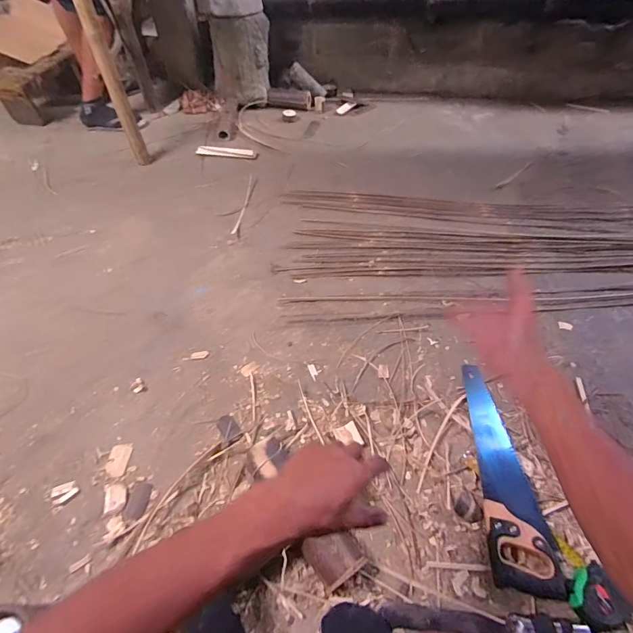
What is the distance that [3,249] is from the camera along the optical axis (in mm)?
1249

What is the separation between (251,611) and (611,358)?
988 mm

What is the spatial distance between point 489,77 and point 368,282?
144.8cm

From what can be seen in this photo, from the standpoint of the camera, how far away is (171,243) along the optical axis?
1.27 m

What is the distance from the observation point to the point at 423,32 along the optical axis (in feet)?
6.08

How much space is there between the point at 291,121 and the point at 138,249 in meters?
0.96

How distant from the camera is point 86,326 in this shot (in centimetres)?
103.4

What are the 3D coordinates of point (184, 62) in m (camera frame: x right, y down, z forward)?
(-0.620, -1.190, 1.854)

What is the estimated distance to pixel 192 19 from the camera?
1.75 meters

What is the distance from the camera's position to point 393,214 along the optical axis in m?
1.34

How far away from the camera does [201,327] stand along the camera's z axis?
1029mm

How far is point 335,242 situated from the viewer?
1252mm

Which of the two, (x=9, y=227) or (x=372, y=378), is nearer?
(x=372, y=378)

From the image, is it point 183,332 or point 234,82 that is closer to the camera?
point 183,332

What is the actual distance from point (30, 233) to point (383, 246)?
115.7cm

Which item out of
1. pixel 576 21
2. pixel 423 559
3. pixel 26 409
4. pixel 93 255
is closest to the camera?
pixel 423 559

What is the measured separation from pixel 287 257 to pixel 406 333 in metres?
0.44

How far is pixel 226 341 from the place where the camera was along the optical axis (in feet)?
3.31

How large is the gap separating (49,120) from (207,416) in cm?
171.4

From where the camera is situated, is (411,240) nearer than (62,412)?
No

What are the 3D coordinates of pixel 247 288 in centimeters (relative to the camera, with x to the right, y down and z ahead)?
(-19.8, -8.0, 113.1)

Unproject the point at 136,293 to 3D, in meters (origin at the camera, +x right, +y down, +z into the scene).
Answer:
(-0.505, -0.064, 1.113)

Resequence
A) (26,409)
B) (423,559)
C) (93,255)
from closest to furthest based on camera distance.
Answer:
(423,559)
(26,409)
(93,255)
